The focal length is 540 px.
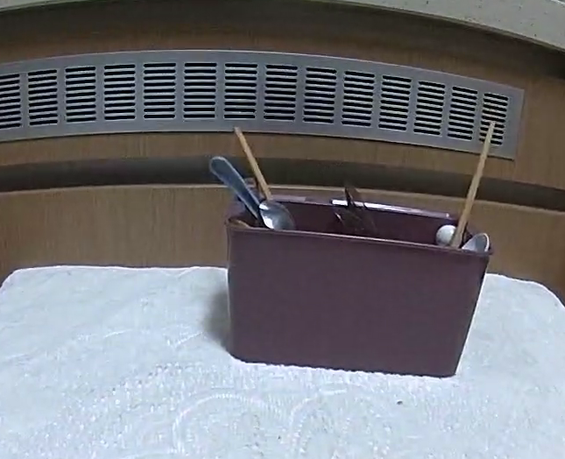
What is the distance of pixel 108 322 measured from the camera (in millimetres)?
430

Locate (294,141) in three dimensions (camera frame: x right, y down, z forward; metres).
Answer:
(0.012, -0.087, 0.528)

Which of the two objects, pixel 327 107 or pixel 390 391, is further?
pixel 327 107

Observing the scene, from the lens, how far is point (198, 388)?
35.4cm

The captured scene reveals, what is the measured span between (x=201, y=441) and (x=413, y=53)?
1.358ft

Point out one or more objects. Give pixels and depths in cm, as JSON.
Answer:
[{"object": "white cloth", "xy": [89, 403], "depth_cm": 32.7}, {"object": "purple bin", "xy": [356, 314], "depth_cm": 37.7}]

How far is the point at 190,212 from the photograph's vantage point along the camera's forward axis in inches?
21.14

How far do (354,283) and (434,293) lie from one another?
58mm

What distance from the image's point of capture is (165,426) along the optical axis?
31.2 centimetres

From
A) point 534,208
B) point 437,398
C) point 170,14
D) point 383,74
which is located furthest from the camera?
point 534,208

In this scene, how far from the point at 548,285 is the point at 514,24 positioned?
0.317 metres

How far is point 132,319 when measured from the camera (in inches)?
17.23

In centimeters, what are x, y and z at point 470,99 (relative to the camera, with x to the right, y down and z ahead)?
(19.5, -14.4, 53.4)

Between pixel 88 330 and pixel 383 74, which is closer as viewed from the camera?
pixel 88 330

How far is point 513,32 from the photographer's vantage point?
494 millimetres

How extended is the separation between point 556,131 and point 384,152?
8.31 inches

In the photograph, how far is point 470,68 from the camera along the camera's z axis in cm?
52.5

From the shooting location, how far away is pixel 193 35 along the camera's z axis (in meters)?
0.484
